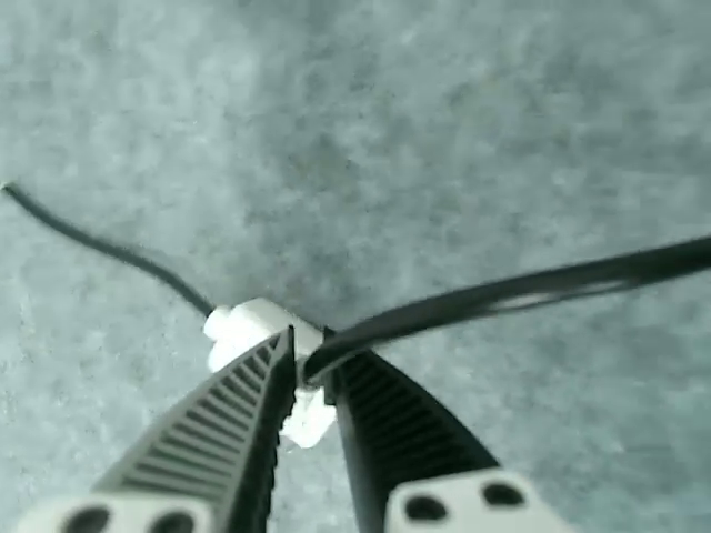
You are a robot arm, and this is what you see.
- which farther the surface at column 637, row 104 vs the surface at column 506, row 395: The surface at column 506, row 395.
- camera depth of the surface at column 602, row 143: 136 mm.
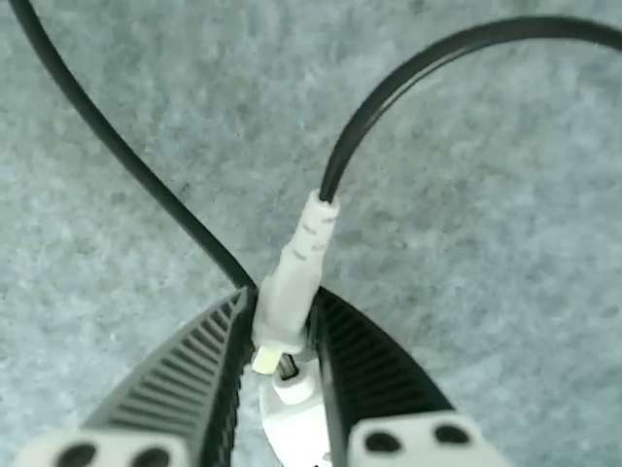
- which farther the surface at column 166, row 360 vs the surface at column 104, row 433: The surface at column 166, row 360.
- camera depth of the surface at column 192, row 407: 85 mm.
